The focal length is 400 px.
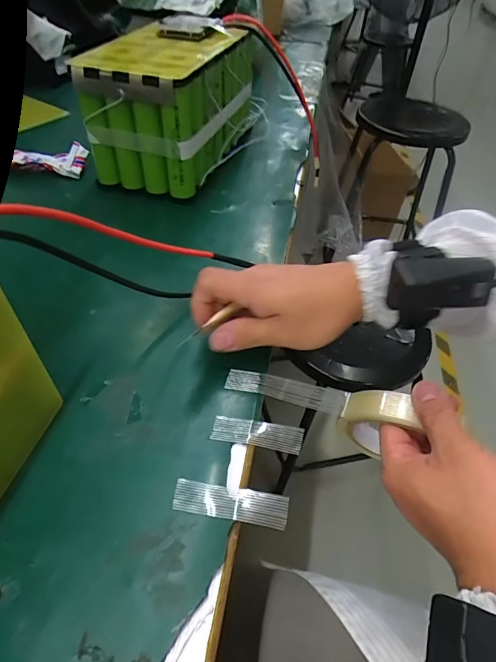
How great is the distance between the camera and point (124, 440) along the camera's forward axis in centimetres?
29.3

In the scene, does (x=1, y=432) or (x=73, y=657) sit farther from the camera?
(x=1, y=432)

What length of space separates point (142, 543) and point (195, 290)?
178mm

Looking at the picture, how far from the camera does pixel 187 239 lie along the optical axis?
1.606 feet

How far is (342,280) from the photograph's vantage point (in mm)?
304

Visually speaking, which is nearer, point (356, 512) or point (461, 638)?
point (461, 638)

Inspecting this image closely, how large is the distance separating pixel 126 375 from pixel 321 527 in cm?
61.7

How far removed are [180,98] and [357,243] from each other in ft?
2.75

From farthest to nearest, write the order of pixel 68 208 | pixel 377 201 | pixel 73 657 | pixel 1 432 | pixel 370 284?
pixel 377 201 > pixel 68 208 > pixel 370 284 > pixel 1 432 > pixel 73 657

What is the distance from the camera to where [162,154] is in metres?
0.48

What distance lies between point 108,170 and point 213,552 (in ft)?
1.52

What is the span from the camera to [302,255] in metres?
1.36

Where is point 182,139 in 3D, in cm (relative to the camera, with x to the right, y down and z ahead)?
(-7.5, -21.9, 46.2)

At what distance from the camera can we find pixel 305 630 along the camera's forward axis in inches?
13.54

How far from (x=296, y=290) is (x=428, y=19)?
2.10 meters

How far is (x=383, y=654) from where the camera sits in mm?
330

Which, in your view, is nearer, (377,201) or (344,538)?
(344,538)

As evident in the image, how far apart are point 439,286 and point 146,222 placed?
0.37 metres

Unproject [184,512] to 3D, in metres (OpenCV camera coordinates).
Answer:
(-0.041, 0.116, 0.259)

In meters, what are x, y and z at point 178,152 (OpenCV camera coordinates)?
(-0.081, -0.207, 0.467)

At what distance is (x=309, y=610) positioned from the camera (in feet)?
1.17

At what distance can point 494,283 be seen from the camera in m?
0.28

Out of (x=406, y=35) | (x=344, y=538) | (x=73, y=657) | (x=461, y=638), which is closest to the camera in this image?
(x=461, y=638)
